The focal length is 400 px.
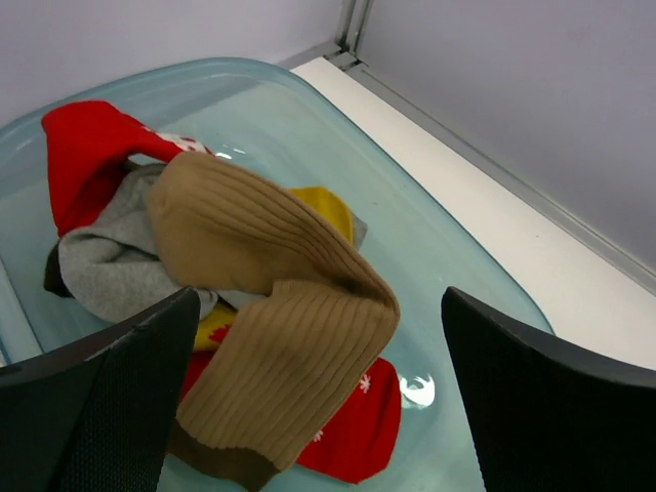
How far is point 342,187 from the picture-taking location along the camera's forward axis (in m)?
0.394

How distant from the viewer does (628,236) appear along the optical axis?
0.473m

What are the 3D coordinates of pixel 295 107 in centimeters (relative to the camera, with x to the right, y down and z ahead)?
(-3.7, -15.8, 45.0)

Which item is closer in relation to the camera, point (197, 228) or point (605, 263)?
point (197, 228)

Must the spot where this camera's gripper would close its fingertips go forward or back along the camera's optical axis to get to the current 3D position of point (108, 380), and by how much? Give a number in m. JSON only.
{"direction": "back", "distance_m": 0.066}

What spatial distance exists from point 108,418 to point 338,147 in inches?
14.79

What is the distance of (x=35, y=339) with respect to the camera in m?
0.200

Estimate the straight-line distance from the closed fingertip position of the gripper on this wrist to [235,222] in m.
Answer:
0.085

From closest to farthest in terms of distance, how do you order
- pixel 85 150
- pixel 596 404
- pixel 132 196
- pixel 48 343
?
pixel 596 404, pixel 48 343, pixel 85 150, pixel 132 196

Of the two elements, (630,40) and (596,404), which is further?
(630,40)

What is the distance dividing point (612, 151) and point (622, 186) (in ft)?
0.141

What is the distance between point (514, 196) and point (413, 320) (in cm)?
21.2

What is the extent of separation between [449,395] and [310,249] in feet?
0.549

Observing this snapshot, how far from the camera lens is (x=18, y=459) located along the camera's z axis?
6.3 centimetres

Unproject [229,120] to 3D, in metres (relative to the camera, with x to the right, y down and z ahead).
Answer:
(-0.095, -0.122, 0.382)

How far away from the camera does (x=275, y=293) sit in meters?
0.232

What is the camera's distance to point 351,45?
1.877 ft

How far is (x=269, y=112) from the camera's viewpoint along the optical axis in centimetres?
43.3

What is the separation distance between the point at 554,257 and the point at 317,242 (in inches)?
11.70

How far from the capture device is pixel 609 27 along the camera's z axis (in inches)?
15.34

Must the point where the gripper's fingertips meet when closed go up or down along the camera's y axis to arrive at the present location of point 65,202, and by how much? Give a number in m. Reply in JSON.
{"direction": "up", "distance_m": 0.045}

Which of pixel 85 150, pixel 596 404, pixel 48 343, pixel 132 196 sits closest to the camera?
pixel 596 404

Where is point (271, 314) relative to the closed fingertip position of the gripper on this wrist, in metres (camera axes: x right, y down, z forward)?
(-0.029, 0.018, 0.074)

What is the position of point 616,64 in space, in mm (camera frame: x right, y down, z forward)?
(290, -186, 402)

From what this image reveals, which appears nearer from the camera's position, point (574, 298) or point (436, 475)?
point (436, 475)

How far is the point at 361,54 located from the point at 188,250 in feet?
1.574

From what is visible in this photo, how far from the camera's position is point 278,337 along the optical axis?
220 millimetres
